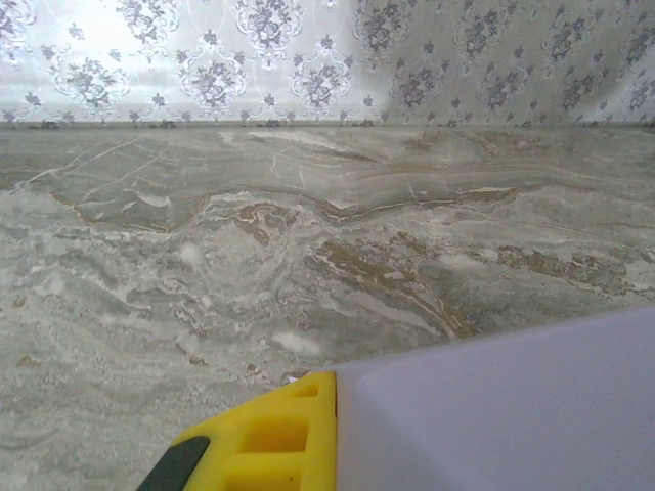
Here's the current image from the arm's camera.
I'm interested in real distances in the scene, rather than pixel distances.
dist the point at 218,253 to the point at 309,235?
Just about 2.9 in.
dist the point at 39,154 to the point at 505,265?
Just about 16.8 in.
dist the point at 590,26 to the point at 431,253?
Just about 14.2 in.
how far away is the point at 590,26 from the camera in this shot
It's 18.2 in away.
please estimate depth for the point at 431,253
Its depth is about 13.4 in.
